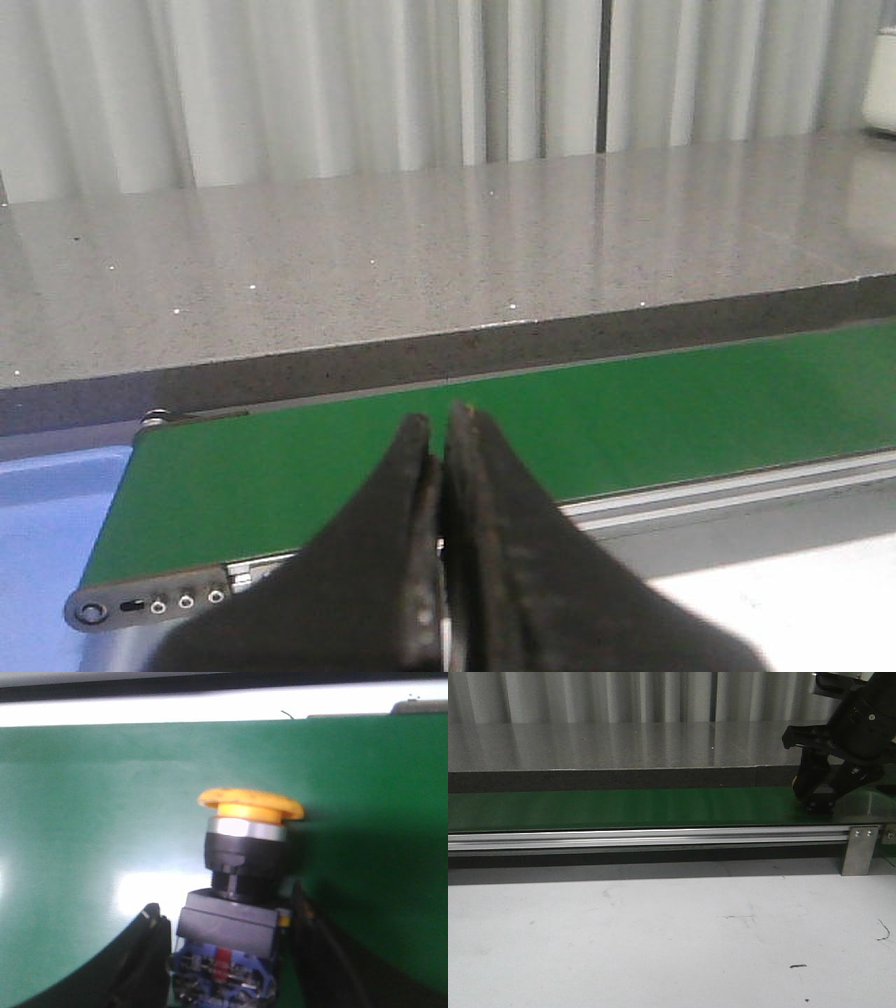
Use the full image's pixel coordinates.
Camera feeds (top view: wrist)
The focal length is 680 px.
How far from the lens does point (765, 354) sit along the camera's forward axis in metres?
0.539

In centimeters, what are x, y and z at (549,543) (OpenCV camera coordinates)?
(1.1, 2.5, 7.3)

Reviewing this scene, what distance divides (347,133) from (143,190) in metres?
0.340

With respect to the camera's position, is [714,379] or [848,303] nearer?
[714,379]

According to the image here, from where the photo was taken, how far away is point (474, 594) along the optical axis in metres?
0.078

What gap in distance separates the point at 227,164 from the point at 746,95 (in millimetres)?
903

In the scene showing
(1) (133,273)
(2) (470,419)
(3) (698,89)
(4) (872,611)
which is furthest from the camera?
(3) (698,89)

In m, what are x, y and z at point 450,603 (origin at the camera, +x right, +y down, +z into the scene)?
(0.000, 0.041, 0.094)

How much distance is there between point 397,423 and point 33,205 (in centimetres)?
88.1

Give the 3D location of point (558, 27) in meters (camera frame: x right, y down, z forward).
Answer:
(0.181, -0.462, 1.149)

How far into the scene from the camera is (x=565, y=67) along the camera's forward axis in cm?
116.9

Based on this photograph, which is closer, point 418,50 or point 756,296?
point 756,296

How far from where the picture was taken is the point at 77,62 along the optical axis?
3.391ft

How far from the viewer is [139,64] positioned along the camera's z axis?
105.6cm

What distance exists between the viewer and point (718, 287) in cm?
61.0

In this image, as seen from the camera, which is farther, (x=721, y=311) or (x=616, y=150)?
(x=616, y=150)

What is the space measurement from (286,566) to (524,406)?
1.417 ft

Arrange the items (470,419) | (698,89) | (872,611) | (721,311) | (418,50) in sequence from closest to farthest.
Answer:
(470,419) < (872,611) < (721,311) < (418,50) < (698,89)

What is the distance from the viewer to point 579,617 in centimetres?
6.0

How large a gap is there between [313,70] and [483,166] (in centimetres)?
32.0

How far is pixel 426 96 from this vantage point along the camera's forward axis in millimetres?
1147

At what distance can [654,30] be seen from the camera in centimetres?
117.2

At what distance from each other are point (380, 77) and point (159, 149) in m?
0.374
